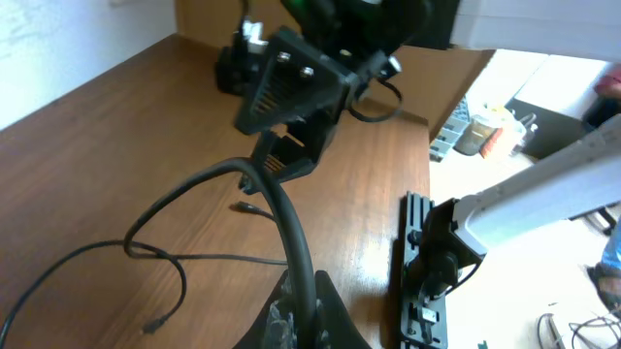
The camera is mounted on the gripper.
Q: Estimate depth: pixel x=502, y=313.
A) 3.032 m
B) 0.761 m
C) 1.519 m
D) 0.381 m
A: C) 1.519 m
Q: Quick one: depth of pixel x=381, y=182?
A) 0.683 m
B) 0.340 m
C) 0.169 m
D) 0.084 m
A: A) 0.683 m
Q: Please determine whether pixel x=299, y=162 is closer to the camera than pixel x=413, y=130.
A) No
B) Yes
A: B) Yes
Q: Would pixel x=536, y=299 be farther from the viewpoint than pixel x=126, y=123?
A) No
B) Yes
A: B) Yes
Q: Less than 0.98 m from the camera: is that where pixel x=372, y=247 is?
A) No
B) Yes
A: B) Yes
